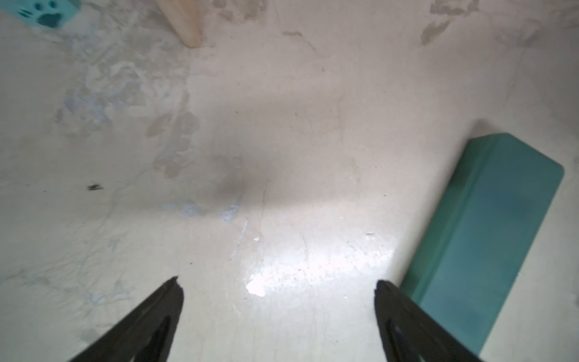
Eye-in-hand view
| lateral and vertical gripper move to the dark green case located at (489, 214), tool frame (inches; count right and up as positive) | (7.3, -0.8) |
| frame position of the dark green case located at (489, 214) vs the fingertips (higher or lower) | higher |
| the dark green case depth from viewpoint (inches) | 7.0 |
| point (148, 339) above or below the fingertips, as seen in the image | below |
